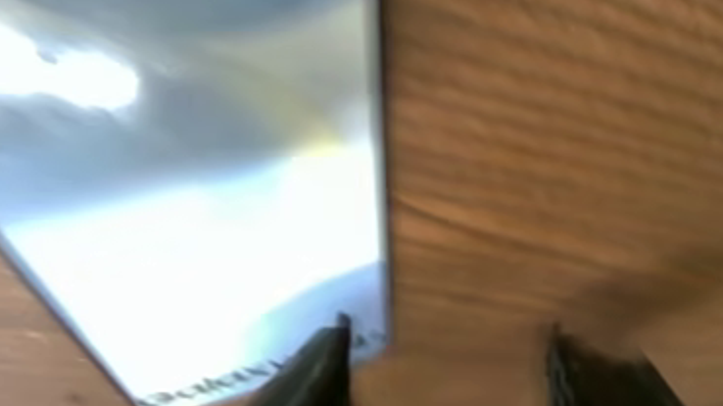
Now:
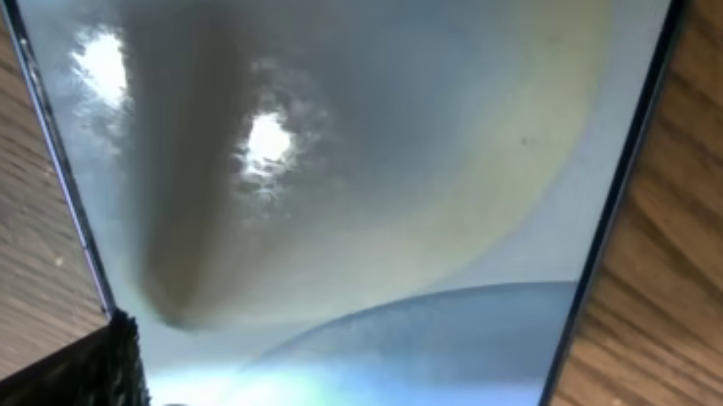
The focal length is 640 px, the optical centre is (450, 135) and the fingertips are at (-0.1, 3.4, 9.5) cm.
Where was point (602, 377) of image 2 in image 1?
[424, 290]
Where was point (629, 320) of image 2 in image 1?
[428, 259]
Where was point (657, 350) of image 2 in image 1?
[450, 269]
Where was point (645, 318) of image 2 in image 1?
[436, 256]
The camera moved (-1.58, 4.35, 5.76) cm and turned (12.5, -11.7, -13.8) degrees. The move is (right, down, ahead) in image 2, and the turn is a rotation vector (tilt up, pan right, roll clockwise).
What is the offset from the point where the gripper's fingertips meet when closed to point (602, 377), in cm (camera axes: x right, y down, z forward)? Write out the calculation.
In image 1: (424, 290)
Lens distortion: small
Corrected for the turn = (424, 290) rotated by (-12.5, 11.7, 13.8) degrees = (500, 454)
Shift in x = 500 - 602 = -102 px
Pixels from centre = 500 - 450 = 50 px
Depth = (focal length · move right - pixels from centre · move ahead) / shift = (640 · (-1.58) - 50 · 5.76) / (-102) = (-1011.2 - 288) / (-102) = -1299.2 / (-102) = 12.7 cm
Right of the camera = (x - centre x) · depth / focal length = (602 - 450) · 12.7 / 640 = 3.0 cm
Down from the camera = (y - centre y) · depth / focal length = (377 - 135) · 12.7 / 640 = 4.8 cm
From the fingertips = (right, down, depth) - fingertips = (3.0, 4.8, 12.7) - (-0.1, 3.4, 9.5) = (3.1, 1.4, 3.2) cm
Between the fingers? no
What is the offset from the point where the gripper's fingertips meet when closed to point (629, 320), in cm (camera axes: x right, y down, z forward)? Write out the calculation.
In image 1: (428, 259)
Lens distortion: small
Corrected for the turn = (428, 259) rotated by (-12.5, 11.7, 13.8) degrees = (513, 420)
Shift in x = 513 - 629 = -116 px
Pixels from centre = 513 - 450 = 63 px
Depth = (focal length · move right - pixels from centre · move ahead) / shift = (640 · (-1.58) - 63 · 5.76) / (-116) = (-1011.2 - 362.88) / (-116) = -1374.08 / (-116) = 11.8 cm
Right of the camera = (x - centre x) · depth / focal length = (629 - 450) · 11.8 / 640 = 3.3 cm
Down from the camera = (y - centre y) · depth / focal length = (320 - 135) · 11.8 / 640 = 3.4 cm
From the fingertips = (right, down, depth) - fingertips = (3.3, 3.4, 11.8) - (-0.1, 3.4, 9.5) = (3.4, 0.0, 2.3) cm
Between the fingers? no
